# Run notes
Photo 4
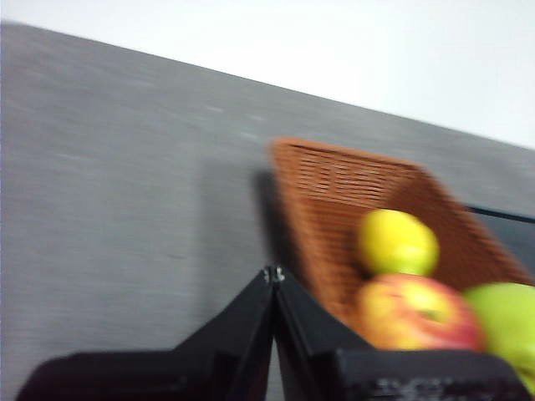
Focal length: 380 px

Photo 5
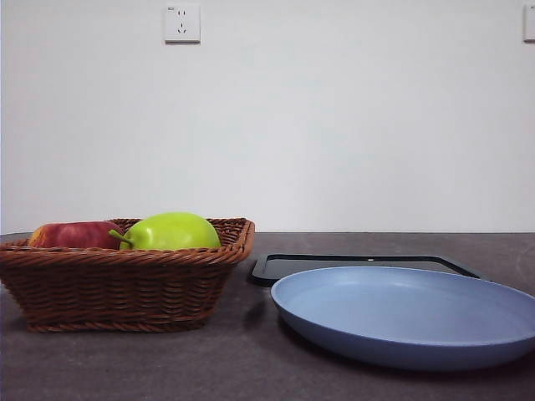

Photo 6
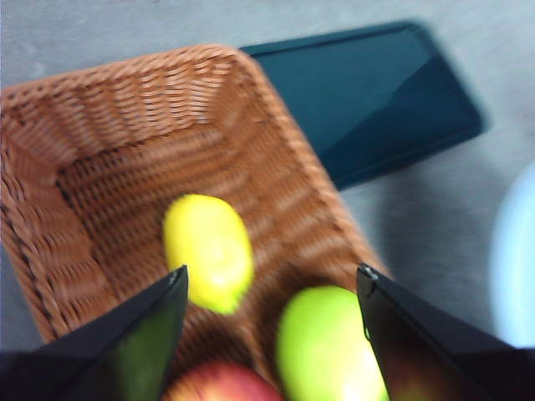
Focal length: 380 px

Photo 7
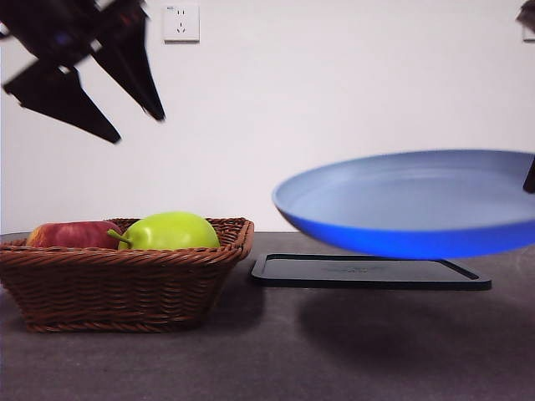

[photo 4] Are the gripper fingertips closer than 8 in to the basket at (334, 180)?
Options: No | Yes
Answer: No
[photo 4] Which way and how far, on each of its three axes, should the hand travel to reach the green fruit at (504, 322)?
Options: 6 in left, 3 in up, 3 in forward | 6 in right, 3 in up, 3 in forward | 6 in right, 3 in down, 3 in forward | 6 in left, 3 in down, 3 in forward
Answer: 6 in right, 3 in down, 3 in forward
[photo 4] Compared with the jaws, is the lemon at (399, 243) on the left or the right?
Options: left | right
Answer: right
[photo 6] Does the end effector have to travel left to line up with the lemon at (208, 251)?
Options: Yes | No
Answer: Yes
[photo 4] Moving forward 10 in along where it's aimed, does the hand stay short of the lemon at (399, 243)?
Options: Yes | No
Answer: No
